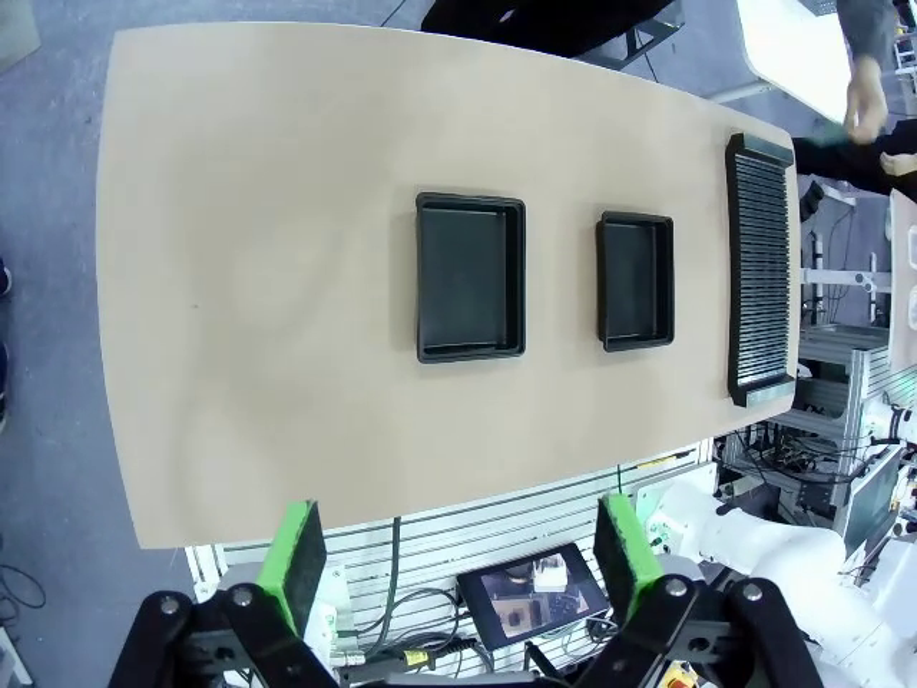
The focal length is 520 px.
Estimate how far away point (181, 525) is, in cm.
51.4
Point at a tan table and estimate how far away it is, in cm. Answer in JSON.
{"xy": [258, 360], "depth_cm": 52.9}
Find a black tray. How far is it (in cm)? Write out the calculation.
Position in the image: (469, 277)
Edges: (470, 195), (470, 360)
Apparent size = 360 - 195 = 165 px
True size ≈ 19.1 cm
Depth = focal length * true size / apparent size = 520 * 19.1 / 165 = 60.2 cm
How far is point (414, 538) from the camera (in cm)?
78.9
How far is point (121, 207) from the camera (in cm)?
44.5
